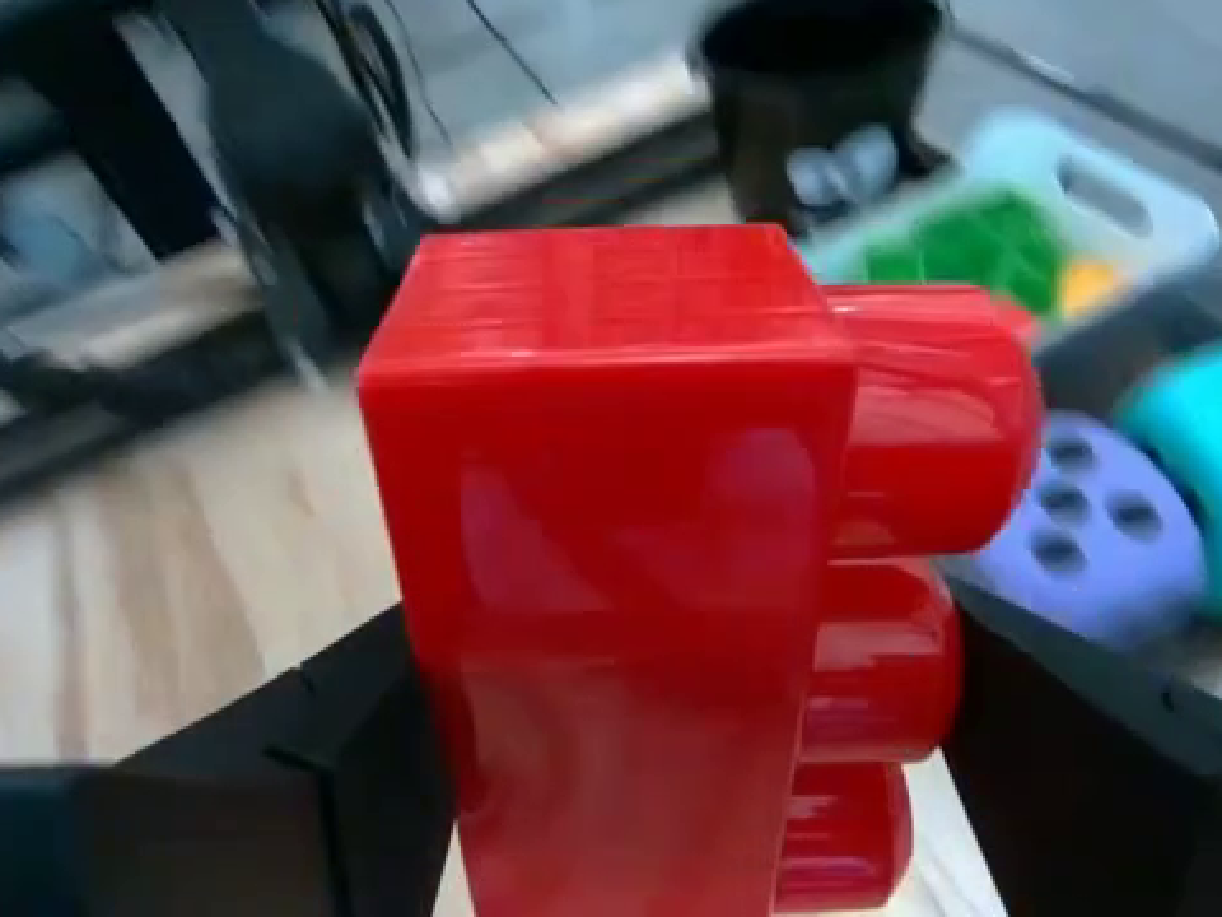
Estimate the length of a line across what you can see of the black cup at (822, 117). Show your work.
Real span: about 11.2 cm
Edge pixels: (716, 117), (912, 117)
Span in the image = 912 - 716 = 196 px
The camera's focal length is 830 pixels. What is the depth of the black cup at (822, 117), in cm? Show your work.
Distance = focal length * real span / span in the image = 830 * 11.2 / 196 = 47.4 cm
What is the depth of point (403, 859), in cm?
7.6
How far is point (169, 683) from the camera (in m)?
0.414
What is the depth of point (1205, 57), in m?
2.026
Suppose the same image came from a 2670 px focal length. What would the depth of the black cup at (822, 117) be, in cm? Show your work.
Distance = focal length * real span / span in the image = 2670 * 11.2 / 196 = 152.6 cm
